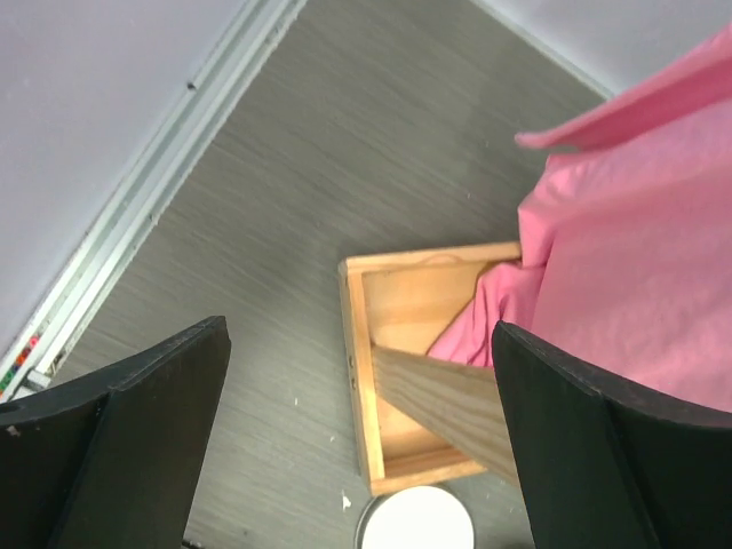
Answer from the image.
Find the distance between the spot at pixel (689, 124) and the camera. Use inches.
10.7 inches
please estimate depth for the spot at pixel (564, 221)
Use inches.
16.0 inches
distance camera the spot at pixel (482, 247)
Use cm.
50.0 centimetres
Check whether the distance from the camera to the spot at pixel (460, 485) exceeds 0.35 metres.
Yes
